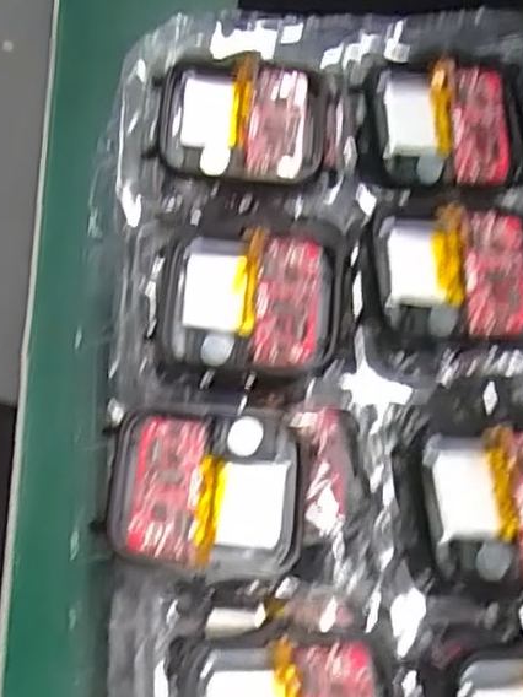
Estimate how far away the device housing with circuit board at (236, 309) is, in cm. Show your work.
Endpoints: (156, 298), (339, 298)
Real size ≈ 4.4 cm
Size in pixels = 339 - 156 = 183 px
Focal length ≈ 800 px
Distance from the camera = focal length × real size / size in pixels = 800 × 4.4 / 183 = 19.2 cm
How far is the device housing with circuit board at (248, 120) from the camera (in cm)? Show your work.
Endpoints: (156, 121), (325, 121)
Real size ≈ 4.4 cm
Size in pixels = 325 - 156 = 169 px
Distance from the camera = focal length × real size / size in pixels = 800 × 4.4 / 169 = 20.8 cm
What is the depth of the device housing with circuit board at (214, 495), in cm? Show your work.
Endpoints: (109, 497), (300, 497)
Real size ≈ 4.3 cm
Size in pixels = 300 - 109 = 191 px
Distance from the camera = focal length × real size / size in pixels = 800 × 4.3 / 191 = 18.0 cm
